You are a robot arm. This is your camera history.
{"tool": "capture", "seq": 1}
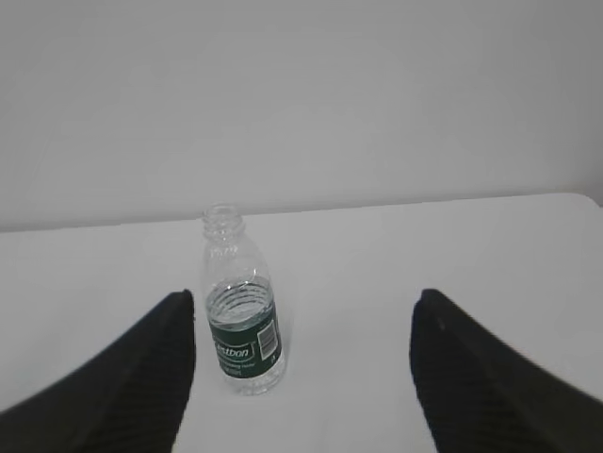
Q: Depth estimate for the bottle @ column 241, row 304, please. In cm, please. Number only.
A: 37.2
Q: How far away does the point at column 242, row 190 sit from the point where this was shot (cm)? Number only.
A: 71.3
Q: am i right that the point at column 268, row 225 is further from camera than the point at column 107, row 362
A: yep
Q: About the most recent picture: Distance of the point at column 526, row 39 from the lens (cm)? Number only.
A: 57.6
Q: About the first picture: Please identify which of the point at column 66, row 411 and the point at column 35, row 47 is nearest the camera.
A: point at column 66, row 411
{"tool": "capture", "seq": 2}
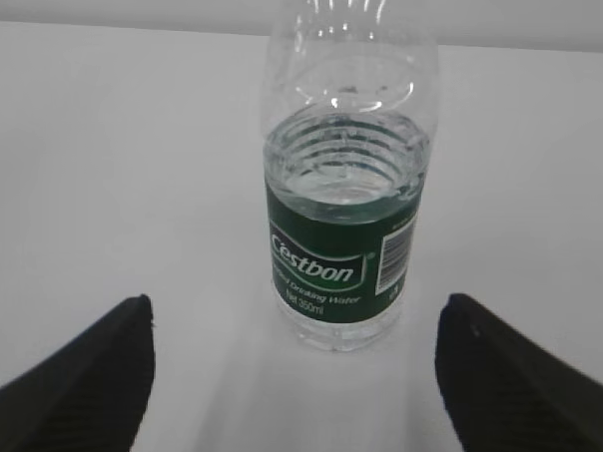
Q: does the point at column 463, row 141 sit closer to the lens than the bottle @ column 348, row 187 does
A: nope
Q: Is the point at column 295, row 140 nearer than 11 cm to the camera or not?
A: nope
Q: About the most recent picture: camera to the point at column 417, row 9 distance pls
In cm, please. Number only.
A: 44.8
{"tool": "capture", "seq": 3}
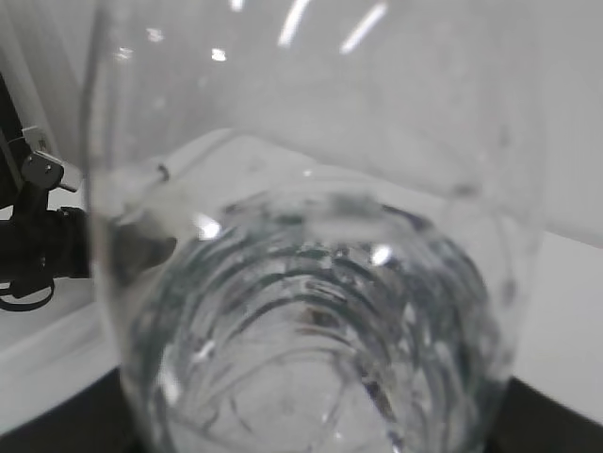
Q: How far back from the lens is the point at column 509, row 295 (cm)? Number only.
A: 44.4
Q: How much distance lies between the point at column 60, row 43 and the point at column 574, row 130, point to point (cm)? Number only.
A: 101.5
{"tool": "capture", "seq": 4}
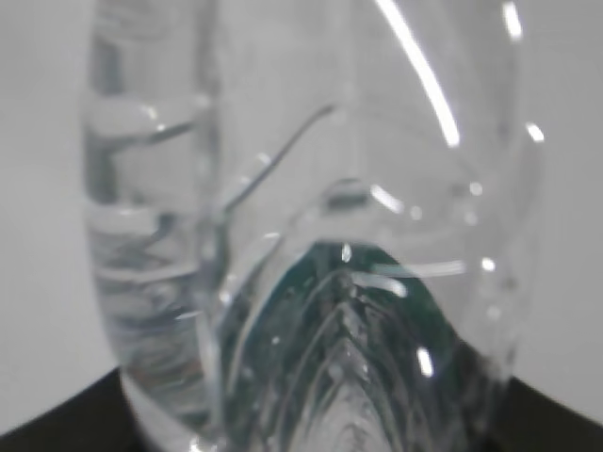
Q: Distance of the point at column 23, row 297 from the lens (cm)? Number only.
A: 34.7
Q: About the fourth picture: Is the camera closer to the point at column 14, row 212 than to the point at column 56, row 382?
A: yep
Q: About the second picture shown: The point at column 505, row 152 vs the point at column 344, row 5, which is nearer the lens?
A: point at column 505, row 152
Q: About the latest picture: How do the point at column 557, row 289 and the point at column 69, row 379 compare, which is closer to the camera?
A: point at column 557, row 289
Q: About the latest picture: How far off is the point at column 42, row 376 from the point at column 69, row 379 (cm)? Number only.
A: 3.1
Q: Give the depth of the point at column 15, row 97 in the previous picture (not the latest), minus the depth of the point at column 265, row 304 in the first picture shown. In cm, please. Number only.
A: 93.3
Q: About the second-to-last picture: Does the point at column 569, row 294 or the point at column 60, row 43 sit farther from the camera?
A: point at column 60, row 43
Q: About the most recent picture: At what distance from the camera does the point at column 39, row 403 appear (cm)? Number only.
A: 36.9
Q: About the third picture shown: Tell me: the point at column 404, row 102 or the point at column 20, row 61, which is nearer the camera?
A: point at column 404, row 102
